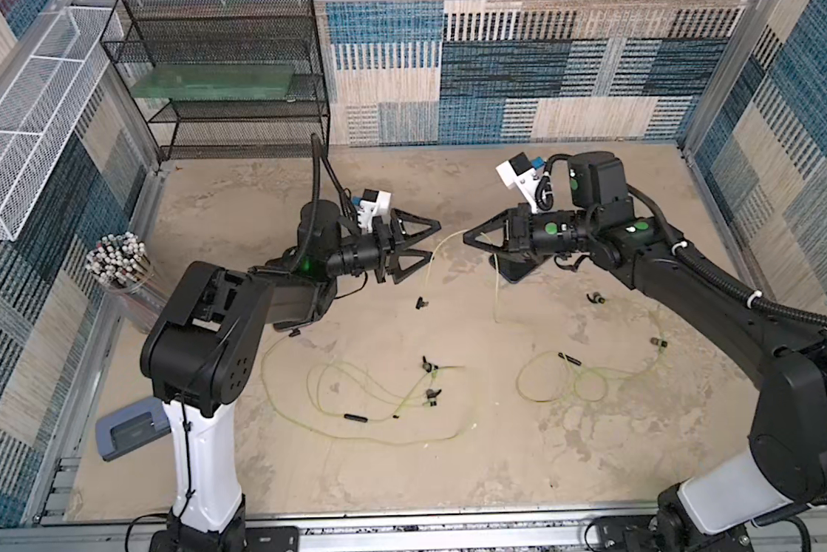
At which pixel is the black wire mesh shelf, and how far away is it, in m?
(234, 69), 1.091 m
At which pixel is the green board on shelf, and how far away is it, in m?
(173, 81), 0.996 m
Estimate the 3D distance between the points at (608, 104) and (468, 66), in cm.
32.7
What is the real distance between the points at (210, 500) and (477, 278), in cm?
57.0
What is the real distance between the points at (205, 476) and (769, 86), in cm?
108.3
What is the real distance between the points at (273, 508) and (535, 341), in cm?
48.1
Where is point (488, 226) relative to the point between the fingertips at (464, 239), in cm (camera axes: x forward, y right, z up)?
-2.1, 3.1, 1.9
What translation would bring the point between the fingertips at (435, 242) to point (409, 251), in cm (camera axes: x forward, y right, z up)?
3.3, -4.2, -1.8
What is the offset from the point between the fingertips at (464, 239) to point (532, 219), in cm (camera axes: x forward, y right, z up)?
-5.3, 8.4, 3.0
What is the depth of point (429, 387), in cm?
89.9
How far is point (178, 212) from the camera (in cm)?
113.3
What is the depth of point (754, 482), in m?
0.534
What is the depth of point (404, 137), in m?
1.253
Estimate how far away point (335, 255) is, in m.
0.836
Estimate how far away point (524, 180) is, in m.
0.779
